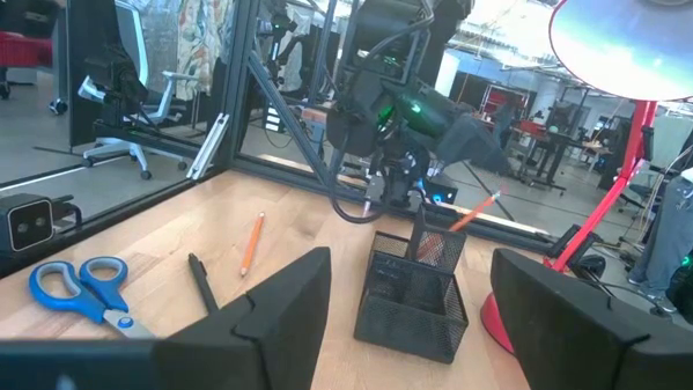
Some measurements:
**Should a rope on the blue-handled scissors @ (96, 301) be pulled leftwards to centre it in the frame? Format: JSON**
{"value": "no"}

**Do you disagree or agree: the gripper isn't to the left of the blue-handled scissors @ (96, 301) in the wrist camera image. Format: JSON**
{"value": "agree"}

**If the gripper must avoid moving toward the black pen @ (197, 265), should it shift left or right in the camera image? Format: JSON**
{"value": "right"}

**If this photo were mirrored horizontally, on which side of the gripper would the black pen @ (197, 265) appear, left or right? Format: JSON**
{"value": "right"}

